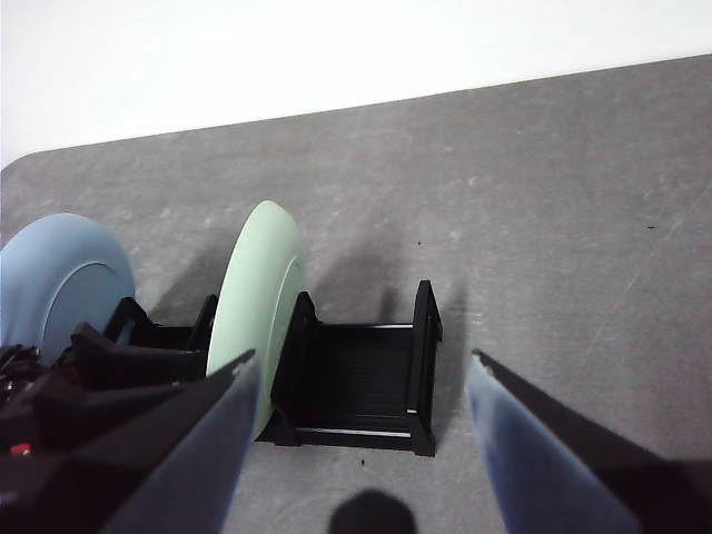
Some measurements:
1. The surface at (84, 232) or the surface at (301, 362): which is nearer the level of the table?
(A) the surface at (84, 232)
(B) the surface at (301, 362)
B
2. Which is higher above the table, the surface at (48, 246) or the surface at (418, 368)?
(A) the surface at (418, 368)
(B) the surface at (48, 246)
B
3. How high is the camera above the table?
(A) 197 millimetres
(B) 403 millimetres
B
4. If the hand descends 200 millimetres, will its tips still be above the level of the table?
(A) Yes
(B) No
A
